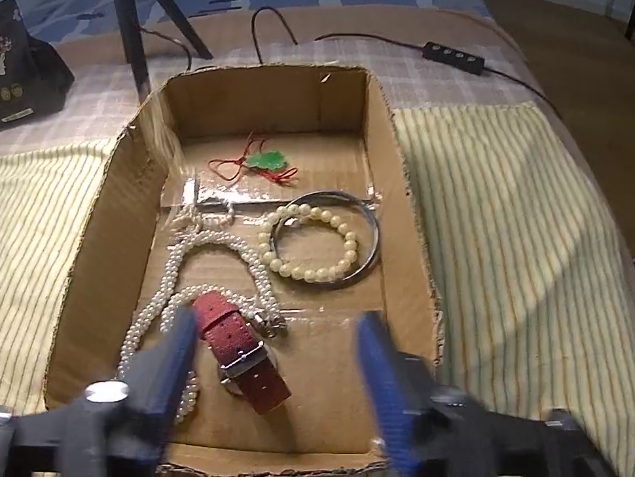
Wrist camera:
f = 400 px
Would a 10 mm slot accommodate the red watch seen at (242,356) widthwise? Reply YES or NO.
NO
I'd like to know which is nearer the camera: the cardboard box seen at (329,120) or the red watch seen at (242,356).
the red watch
